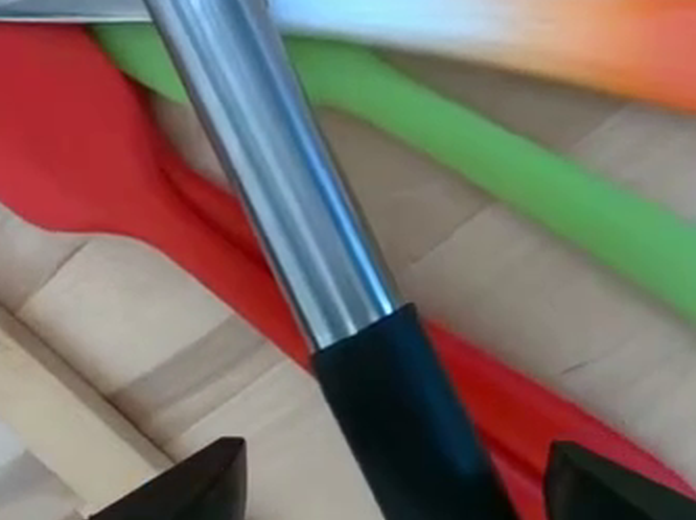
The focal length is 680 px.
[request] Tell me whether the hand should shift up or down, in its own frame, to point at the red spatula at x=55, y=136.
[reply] up
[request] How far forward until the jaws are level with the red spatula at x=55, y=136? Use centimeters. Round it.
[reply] approximately 4 centimeters
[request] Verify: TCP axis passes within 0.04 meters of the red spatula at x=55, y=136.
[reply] nope
